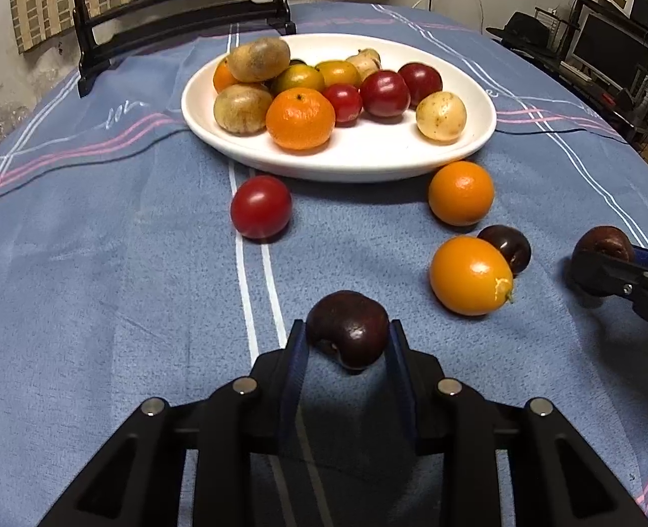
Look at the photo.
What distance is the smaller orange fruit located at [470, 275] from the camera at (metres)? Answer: 0.117
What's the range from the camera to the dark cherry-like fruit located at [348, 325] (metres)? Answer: 0.107
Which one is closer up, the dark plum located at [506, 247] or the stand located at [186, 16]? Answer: dark plum
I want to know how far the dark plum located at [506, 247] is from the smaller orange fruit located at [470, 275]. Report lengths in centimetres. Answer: 3.6
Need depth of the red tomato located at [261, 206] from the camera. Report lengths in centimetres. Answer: 14.4
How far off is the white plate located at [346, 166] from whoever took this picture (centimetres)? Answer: 14.6
